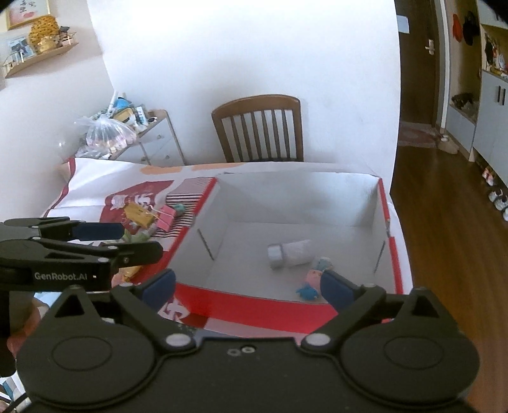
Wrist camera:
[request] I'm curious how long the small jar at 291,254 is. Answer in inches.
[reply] 2.7 inches
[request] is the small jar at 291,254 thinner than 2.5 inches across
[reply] yes
